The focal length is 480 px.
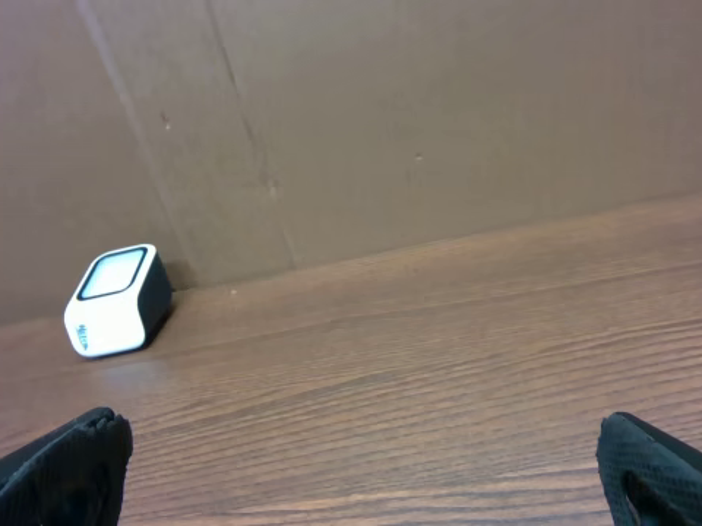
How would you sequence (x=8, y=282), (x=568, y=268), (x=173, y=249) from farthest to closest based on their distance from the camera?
(x=8, y=282) > (x=173, y=249) > (x=568, y=268)

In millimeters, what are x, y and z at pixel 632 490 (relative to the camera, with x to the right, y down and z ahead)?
(51, 41, 83)

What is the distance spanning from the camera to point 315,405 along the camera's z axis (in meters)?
0.40

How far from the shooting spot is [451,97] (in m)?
0.56

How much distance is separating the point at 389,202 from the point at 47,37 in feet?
1.46

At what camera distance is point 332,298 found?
22.05 inches

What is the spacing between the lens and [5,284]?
2.373ft

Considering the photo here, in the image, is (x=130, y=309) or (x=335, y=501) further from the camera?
(x=130, y=309)

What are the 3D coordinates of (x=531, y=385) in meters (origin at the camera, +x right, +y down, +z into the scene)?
(0.138, 0.093, 0.354)

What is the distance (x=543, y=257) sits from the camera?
52.3 cm

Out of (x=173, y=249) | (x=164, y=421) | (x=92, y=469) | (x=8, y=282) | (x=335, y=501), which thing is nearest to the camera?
(x=92, y=469)

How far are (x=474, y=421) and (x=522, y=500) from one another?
0.07 meters

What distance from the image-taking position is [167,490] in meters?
0.35

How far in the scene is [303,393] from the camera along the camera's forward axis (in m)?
0.41

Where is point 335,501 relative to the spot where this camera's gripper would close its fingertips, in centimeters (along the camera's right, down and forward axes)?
(-1.4, 12.0, 21.2)

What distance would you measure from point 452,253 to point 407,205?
88mm

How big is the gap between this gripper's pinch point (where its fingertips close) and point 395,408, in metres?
0.29

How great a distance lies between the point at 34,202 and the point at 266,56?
38.3cm

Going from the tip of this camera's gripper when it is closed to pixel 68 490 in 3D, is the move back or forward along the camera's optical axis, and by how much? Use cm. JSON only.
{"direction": "back", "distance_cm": 1.9}

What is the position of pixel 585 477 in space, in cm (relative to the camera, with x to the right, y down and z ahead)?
(14.0, 12.8, 27.5)

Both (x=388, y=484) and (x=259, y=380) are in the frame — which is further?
(x=259, y=380)

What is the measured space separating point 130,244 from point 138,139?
152 mm

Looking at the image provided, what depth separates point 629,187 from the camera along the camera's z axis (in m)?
0.59

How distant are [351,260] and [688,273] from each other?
0.39 meters

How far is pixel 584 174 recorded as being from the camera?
583 mm

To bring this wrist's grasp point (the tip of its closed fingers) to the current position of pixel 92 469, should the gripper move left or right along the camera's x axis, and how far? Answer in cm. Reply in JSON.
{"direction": "left", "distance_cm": 4.8}

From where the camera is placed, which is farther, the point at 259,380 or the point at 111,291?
the point at 111,291
